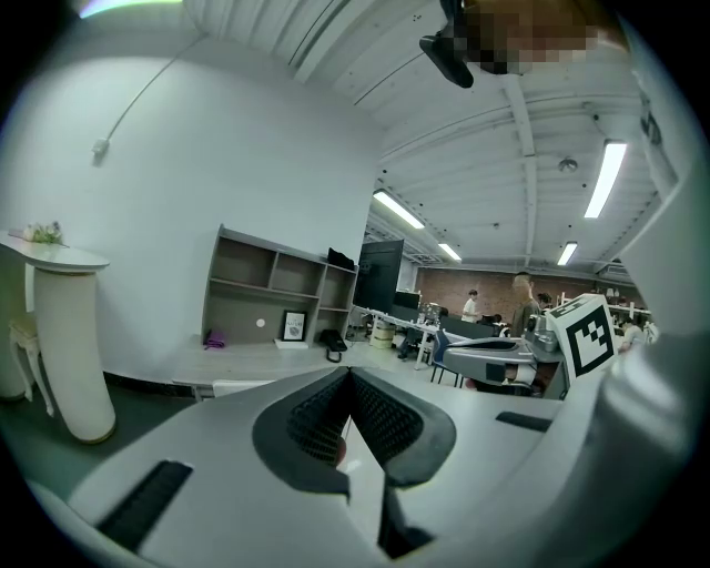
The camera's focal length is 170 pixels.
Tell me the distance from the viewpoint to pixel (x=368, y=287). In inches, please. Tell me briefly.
Relative to the camera, pixel (x=368, y=287) sits at a depth of 67.6in.

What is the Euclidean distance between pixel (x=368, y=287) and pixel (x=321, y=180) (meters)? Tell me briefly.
The Euclidean distance from pixel (x=368, y=287) to pixel (x=321, y=180) measures 1.084m.

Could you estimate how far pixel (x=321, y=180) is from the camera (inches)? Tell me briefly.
Looking through the camera, pixel (x=321, y=180) is about 41.8in away.

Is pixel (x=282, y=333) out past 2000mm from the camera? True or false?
false

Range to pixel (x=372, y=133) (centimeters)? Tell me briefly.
Pixel (x=372, y=133) sits 130.2cm from the camera.

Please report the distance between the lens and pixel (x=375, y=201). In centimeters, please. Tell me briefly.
Measured from the camera, pixel (x=375, y=201) is 297.8cm away.

